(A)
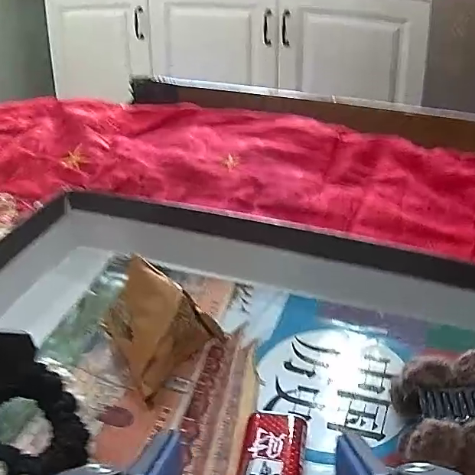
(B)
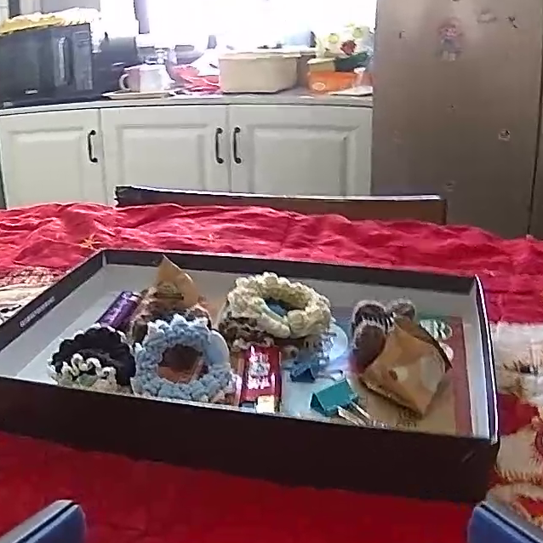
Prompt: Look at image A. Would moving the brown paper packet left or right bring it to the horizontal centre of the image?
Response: right

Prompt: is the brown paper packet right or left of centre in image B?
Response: right

